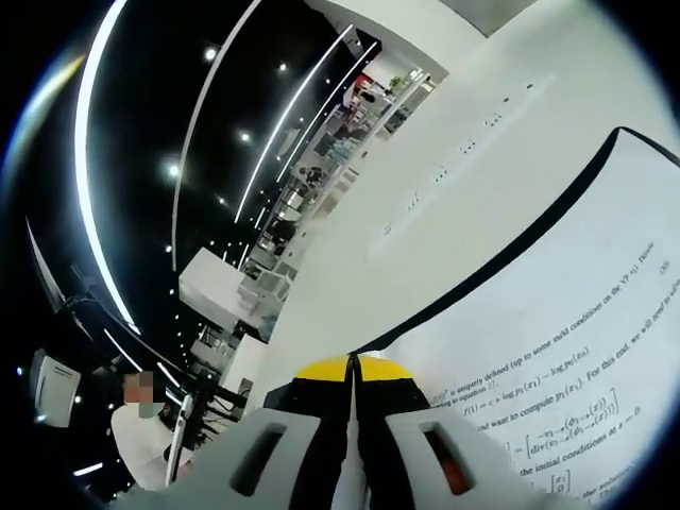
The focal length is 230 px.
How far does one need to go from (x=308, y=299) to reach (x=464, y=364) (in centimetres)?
34.0

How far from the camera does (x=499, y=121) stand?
0.13 metres

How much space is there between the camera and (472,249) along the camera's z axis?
0.11 m

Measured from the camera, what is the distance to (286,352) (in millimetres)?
321

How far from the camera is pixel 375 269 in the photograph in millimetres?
209

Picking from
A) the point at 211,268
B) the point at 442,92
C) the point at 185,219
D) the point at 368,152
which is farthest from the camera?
the point at 211,268

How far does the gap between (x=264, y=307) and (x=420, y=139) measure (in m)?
3.72

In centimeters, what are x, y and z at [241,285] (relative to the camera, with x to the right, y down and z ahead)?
(-181.2, 43.2, 350.2)

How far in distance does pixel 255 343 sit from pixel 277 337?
159.3 cm

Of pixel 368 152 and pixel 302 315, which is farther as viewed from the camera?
pixel 368 152

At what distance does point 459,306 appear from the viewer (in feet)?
0.28

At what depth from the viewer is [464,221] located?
126 mm

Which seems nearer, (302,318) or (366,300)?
(366,300)

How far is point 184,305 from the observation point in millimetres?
3847

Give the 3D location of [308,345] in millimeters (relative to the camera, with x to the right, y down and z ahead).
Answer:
(-47, 103, 252)

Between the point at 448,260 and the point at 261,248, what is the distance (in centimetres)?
493.2

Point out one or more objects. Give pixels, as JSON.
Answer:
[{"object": "printed page", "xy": [554, 351]}]

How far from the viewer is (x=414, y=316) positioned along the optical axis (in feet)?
0.40
